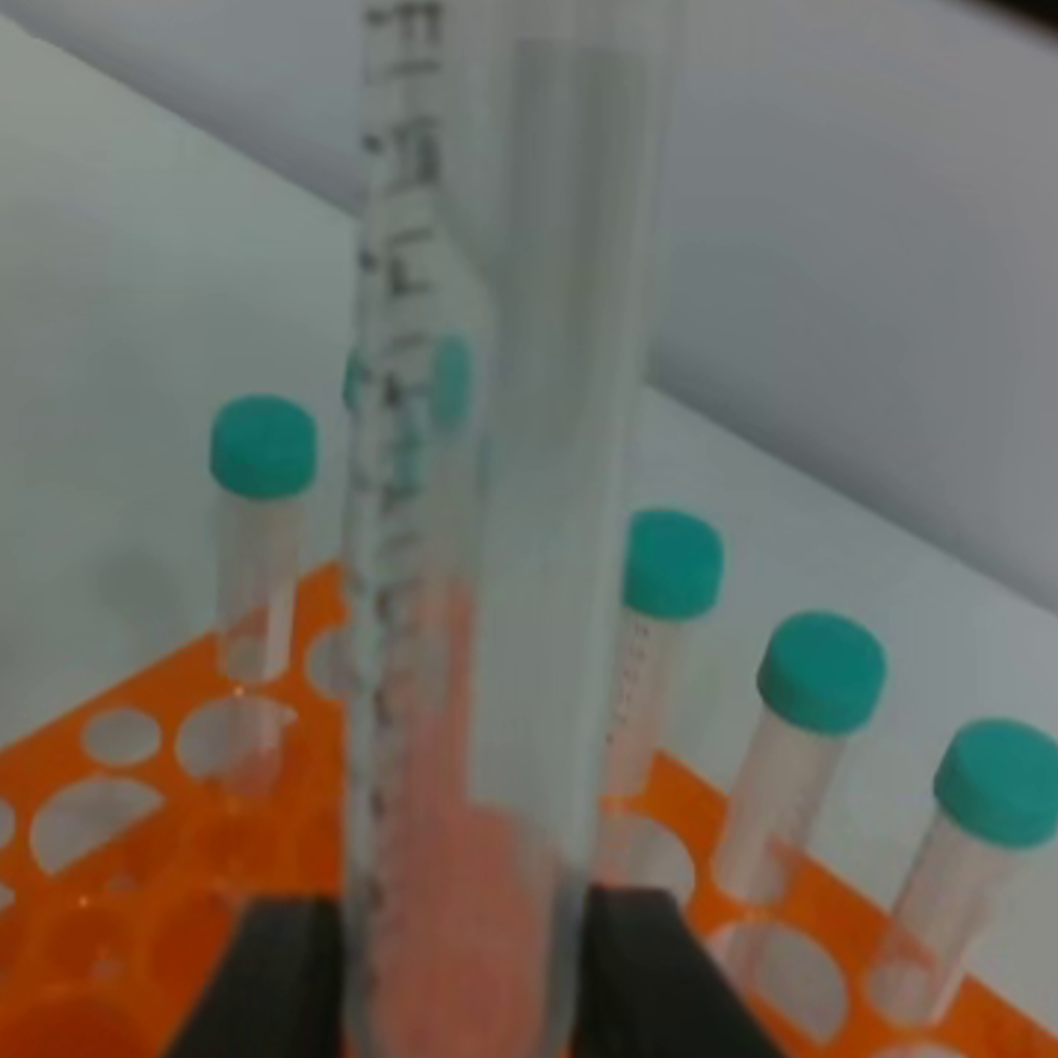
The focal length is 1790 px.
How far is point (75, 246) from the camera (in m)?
0.600
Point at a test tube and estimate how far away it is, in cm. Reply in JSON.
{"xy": [264, 432], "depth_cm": 36.6}
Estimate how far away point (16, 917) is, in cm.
36.7
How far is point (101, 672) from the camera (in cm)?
45.7
